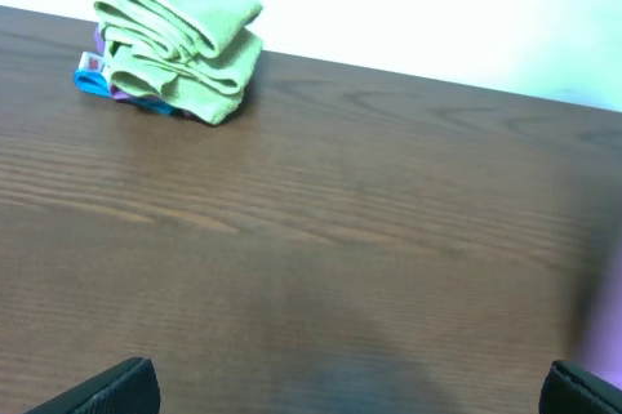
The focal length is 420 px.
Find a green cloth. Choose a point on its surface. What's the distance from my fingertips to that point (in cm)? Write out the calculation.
Where the fingertips would meet: at (342, 381), depth ≈ 9.5 cm
Green cloth: at (183, 49), depth ≈ 36.3 cm
Forward = object depth - fingertip depth = 36.3 - 9.5 = 26.8 cm
Right of the fingertips ≈ -14.1 cm
Down from the fingertips ≈ -19.3 cm
Distance = √(forward² + right² + down²) = √(26.8² + (-14.1)² + (-19.3)²) = 35.9 cm
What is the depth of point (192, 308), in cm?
26.3
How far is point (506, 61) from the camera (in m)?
0.60
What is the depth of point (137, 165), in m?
0.35
